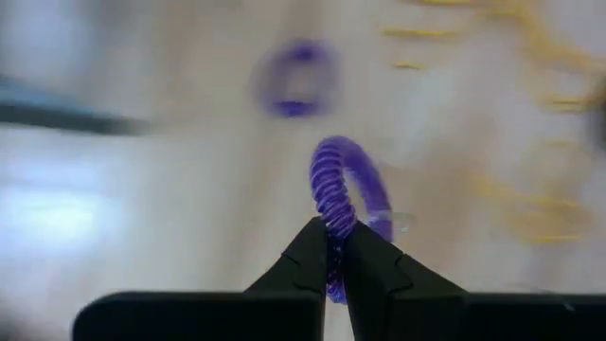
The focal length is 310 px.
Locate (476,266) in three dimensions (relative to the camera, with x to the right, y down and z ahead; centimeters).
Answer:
(10.7, 5.8, 19.0)

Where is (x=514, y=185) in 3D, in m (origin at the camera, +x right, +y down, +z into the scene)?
(0.125, 0.007, 0.182)

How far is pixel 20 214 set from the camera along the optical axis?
29.0 centimetres

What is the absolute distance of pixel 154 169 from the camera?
248 mm

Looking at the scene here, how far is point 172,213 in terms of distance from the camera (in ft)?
0.806

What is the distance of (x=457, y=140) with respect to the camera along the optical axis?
189mm

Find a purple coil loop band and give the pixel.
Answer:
[346,185]

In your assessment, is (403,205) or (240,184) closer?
(403,205)

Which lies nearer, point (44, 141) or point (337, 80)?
point (337, 80)

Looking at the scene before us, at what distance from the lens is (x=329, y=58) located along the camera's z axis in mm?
207

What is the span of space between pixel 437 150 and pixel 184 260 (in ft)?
0.677

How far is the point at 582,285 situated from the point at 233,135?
0.239 metres

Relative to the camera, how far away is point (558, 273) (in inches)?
7.04

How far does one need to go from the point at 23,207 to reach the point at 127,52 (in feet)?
0.603

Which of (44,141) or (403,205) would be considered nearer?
(403,205)

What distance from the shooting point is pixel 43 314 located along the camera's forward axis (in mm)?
289

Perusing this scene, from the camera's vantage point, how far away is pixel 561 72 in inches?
6.81

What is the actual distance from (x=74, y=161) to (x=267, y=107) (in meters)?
0.188
